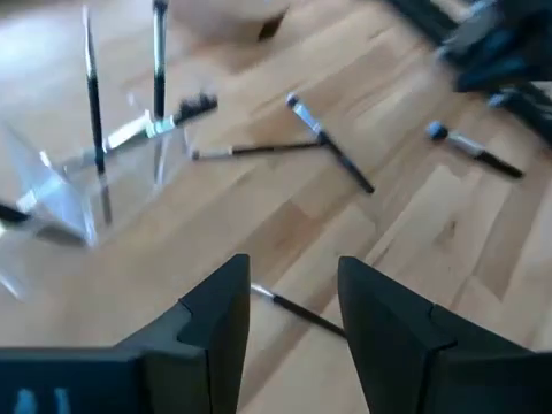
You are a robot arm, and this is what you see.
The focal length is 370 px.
forward gap from the fingertips along the gripper's pointing direction to the brush at 298,311 (cm): 16
up/down move to align with the brush at 298,311 (tool frame) (cm; use signs: + is down): +13
